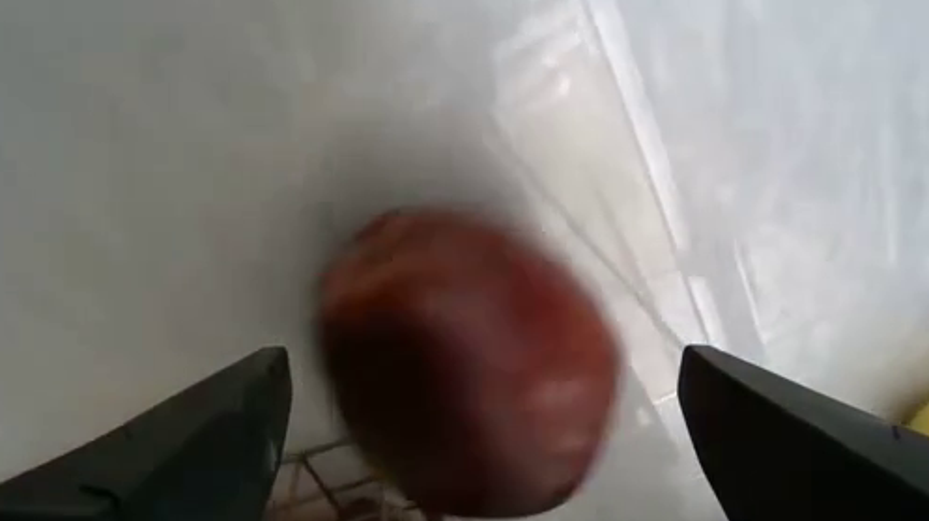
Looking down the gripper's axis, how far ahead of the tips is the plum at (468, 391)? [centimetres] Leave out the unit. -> 1.8
